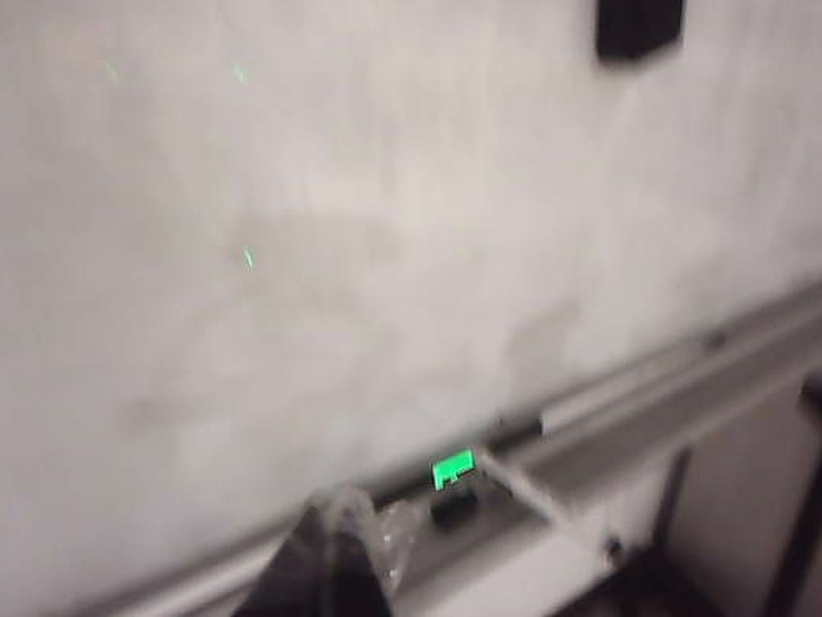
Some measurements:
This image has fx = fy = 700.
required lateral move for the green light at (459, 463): right
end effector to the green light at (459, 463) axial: 315 mm
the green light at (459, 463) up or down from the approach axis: down
